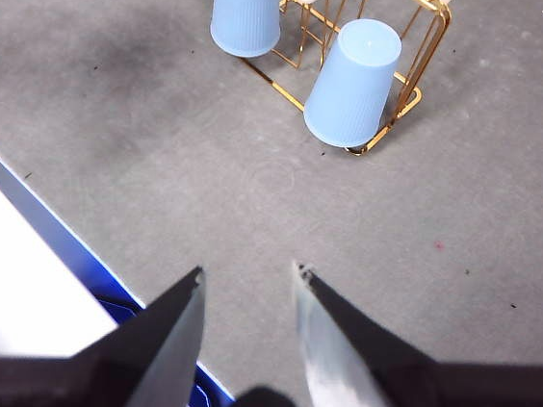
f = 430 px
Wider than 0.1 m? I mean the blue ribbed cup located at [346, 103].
No.
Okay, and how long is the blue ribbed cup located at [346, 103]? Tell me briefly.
Maybe 0.125 m.
